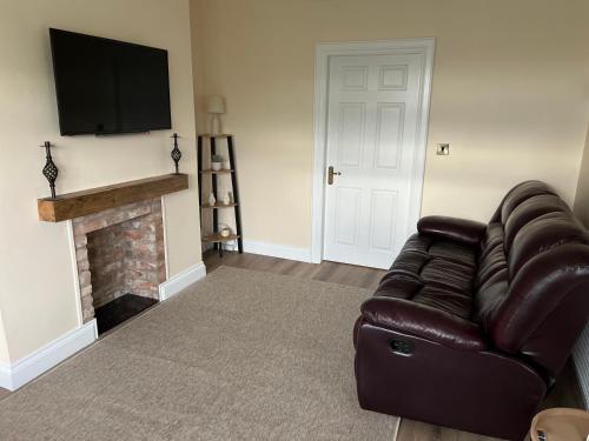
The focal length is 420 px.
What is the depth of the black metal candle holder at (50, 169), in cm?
244.3
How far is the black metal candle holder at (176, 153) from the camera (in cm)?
348.8
